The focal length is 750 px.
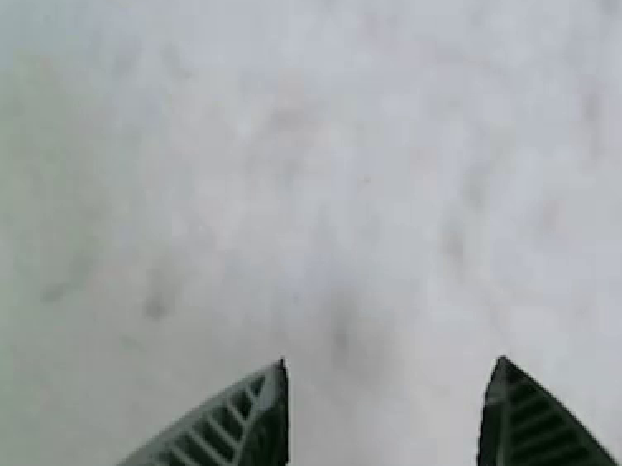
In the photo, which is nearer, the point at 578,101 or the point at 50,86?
the point at 578,101

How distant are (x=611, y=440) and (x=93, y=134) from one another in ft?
0.39

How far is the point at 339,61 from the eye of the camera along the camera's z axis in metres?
0.15

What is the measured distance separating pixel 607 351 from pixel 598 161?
0.115ft

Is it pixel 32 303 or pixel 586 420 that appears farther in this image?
pixel 32 303

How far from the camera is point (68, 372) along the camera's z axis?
0.16 metres

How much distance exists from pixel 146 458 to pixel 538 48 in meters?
0.10

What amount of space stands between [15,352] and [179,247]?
0.04m

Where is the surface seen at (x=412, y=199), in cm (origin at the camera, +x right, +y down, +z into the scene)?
(2.0, -0.7, 14.6)

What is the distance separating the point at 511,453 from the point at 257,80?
0.09 metres

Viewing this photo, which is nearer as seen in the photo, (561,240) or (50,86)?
(561,240)

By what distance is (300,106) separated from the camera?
15.3 cm

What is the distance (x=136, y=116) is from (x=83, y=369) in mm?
54

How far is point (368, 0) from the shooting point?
15.3 centimetres

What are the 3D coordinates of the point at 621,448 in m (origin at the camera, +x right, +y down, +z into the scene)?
(0.055, 0.039, 0.134)

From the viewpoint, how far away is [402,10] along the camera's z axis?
151mm

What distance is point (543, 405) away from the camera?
11.0 cm

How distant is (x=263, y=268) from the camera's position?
151 millimetres

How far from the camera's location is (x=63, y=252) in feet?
0.53

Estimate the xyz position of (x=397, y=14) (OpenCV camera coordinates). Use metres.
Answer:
(0.017, -0.044, 0.151)

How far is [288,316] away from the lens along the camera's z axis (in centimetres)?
14.8
